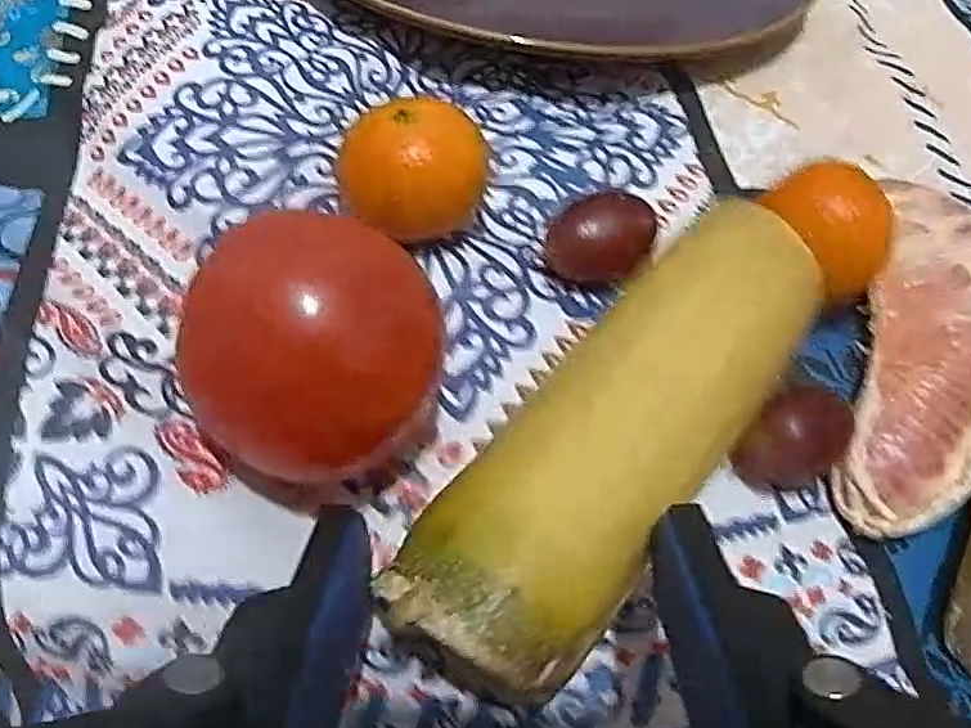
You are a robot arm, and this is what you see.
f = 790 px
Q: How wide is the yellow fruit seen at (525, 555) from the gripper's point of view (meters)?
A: about 0.031 m
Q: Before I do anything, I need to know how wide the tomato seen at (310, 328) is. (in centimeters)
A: about 4.4 cm
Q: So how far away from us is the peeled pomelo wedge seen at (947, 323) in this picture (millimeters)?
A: about 168 mm
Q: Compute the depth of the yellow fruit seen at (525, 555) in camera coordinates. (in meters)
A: about 0.108 m
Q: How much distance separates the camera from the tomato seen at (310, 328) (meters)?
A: about 0.119 m
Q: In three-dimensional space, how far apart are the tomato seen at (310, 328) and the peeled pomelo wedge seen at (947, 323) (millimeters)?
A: about 142 mm
